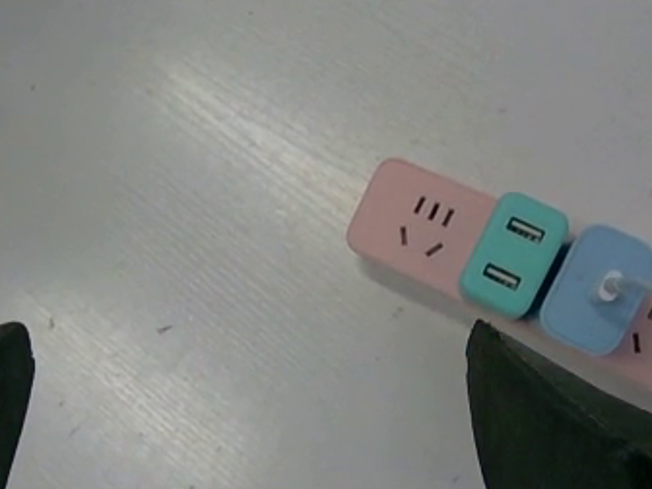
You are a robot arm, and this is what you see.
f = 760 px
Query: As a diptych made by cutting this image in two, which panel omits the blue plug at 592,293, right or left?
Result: left
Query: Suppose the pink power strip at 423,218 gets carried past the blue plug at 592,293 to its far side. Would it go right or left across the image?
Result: right
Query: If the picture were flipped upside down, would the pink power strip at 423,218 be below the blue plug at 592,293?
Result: yes
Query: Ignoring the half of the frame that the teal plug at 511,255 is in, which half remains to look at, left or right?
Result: left
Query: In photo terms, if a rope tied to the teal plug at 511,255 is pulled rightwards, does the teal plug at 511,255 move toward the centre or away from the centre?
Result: away from the centre
